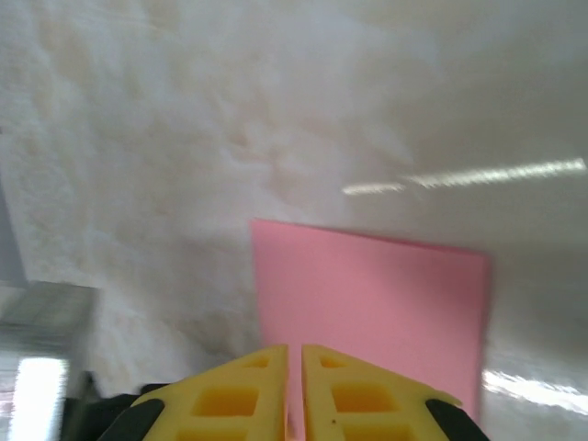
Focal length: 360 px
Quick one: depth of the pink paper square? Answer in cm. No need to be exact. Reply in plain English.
The camera sees the pink paper square at a depth of 11cm.
